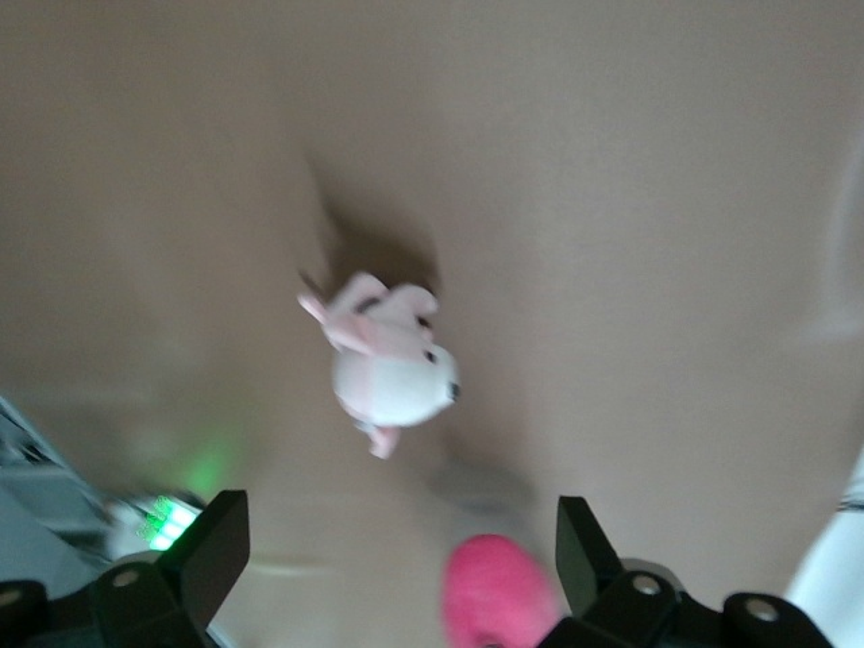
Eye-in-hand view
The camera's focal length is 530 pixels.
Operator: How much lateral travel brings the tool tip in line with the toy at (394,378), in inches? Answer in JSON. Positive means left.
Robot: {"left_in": 1.2}
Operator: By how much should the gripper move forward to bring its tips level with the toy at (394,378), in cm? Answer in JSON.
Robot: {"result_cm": 36.0}
